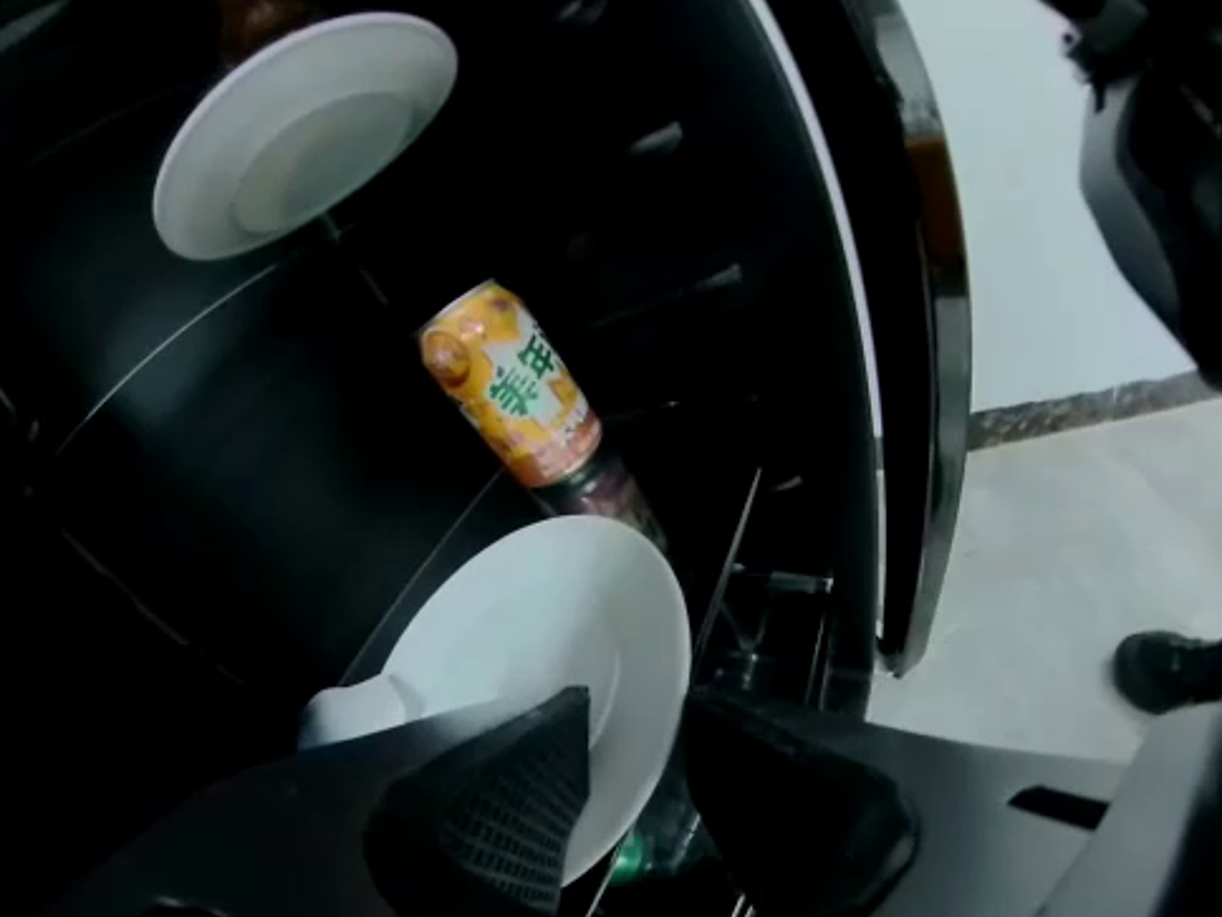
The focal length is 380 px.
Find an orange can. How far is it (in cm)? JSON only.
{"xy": [506, 387], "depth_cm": 18.9}
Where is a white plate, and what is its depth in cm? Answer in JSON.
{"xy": [546, 653], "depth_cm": 14.0}
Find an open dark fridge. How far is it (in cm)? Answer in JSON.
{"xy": [836, 243], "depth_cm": 13.8}
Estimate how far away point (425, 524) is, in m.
0.29
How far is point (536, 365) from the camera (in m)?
0.19
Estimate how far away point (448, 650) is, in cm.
15.1
